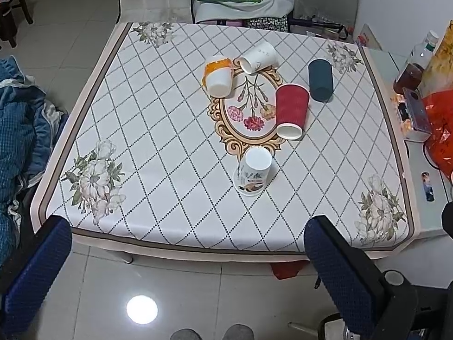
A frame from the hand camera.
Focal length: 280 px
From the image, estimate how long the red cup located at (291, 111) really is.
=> Around 13.3 centimeters long.
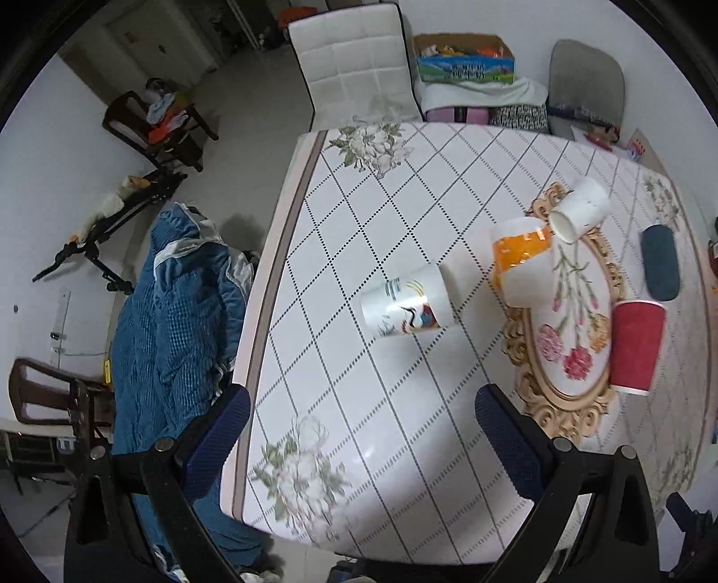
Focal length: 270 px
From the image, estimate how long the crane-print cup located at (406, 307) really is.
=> Around 10.2 centimeters long.
